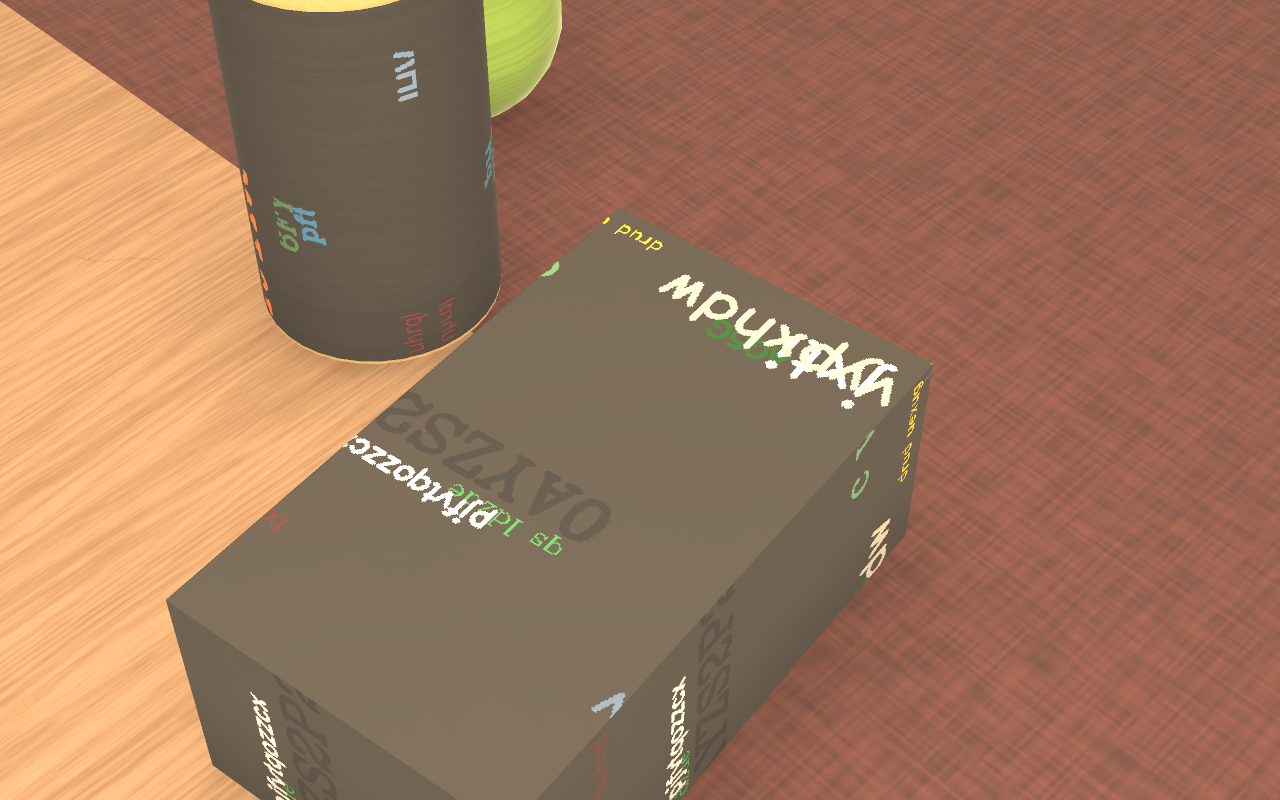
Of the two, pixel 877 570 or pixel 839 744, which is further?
pixel 877 570

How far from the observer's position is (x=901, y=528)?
480 millimetres

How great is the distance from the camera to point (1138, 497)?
0.498 meters

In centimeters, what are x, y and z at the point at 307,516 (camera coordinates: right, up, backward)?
(-7.0, -2.4, -41.0)

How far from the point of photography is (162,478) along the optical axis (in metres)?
0.499

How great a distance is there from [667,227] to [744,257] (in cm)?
2.6

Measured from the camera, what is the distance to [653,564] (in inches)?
15.78

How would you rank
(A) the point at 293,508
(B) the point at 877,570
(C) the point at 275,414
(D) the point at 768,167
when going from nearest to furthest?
(A) the point at 293,508, (B) the point at 877,570, (C) the point at 275,414, (D) the point at 768,167

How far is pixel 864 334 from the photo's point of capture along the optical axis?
1.468 feet

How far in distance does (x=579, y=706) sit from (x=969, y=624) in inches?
5.15

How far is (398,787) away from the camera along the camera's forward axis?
37.8 cm

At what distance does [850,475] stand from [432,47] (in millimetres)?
141

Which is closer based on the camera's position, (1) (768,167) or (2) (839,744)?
(2) (839,744)

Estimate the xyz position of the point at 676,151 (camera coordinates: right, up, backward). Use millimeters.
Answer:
(11, 76, -594)

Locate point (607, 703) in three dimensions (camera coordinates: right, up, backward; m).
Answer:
(-0.006, -0.059, -0.377)

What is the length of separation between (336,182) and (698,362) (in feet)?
0.342

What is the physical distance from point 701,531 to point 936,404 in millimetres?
134

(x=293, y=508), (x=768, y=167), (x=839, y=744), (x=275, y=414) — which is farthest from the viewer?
(x=768, y=167)

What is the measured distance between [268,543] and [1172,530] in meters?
0.228

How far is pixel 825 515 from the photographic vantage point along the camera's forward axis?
0.428 meters

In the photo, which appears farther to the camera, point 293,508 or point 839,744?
point 839,744

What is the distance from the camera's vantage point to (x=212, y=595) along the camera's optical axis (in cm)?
39.5

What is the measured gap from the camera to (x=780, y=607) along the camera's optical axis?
0.431m
